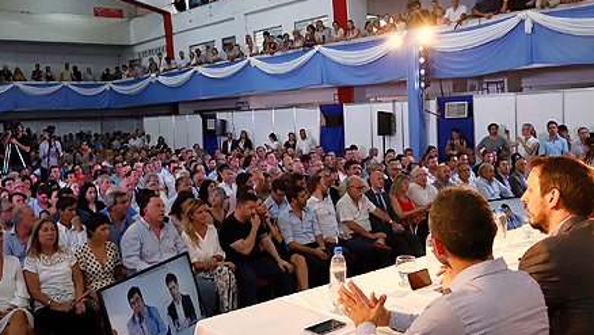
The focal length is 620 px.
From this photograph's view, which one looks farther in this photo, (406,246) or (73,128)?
(73,128)

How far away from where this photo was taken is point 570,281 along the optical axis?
6.46 ft

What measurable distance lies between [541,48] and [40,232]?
28.3ft

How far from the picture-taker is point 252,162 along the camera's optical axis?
10.9m

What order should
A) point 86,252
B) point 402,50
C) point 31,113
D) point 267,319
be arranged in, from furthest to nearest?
1. point 31,113
2. point 402,50
3. point 86,252
4. point 267,319

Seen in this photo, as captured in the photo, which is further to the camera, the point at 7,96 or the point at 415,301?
the point at 7,96

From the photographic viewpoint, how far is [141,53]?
24.1 meters

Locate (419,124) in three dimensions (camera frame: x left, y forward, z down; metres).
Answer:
(-2.55, 12.66, -0.89)

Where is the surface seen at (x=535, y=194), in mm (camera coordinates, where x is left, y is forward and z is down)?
(-928, 2357, 106)

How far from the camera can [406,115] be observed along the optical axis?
13203 millimetres

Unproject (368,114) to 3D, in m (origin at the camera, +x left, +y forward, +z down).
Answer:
(-1.64, 14.08, -1.21)

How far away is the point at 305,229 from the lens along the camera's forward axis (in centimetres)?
548

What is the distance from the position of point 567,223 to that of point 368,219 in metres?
3.79

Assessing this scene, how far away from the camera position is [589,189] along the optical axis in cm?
221

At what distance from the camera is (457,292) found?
5.33ft

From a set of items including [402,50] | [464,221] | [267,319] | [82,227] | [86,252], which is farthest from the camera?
[402,50]

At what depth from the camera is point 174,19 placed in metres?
22.0

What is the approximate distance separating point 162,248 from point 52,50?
70.6ft

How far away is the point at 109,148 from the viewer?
59.7 feet

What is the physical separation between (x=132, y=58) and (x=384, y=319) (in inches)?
956

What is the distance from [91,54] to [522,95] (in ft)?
60.5

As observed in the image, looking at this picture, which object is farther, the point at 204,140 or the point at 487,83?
the point at 204,140

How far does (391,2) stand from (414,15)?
594 cm
